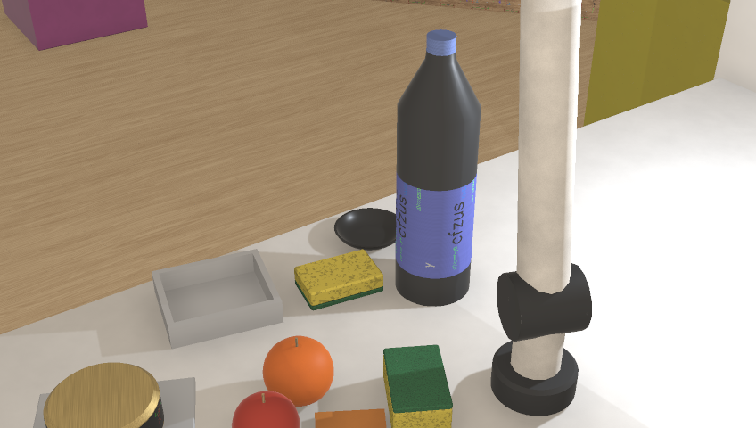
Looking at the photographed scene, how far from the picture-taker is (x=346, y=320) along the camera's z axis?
3.358ft

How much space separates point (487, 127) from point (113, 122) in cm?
134.2

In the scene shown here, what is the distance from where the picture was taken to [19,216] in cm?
276.4

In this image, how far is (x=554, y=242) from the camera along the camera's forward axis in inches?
32.31

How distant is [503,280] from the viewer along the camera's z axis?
0.868 meters

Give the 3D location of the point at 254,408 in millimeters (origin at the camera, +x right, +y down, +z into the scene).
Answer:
(-112, 177, 830)

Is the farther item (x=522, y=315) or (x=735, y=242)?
(x=735, y=242)

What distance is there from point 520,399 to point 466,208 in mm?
217

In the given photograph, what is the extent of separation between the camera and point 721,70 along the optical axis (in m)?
1.563

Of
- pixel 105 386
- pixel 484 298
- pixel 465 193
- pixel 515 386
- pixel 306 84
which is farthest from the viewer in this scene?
pixel 306 84

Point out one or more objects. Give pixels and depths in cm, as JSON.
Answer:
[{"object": "sponge", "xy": [338, 279], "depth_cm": 104.6}, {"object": "bottle", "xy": [436, 177], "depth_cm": 95.1}]

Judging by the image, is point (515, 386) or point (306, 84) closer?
point (515, 386)

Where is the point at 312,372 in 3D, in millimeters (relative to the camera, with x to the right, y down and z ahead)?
(-63, 152, 876)

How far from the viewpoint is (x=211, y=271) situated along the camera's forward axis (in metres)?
1.074

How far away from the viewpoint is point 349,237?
115.4 centimetres

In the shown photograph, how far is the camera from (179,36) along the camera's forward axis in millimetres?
3972

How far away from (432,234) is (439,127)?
12.9 cm

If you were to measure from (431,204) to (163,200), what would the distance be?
2.005m
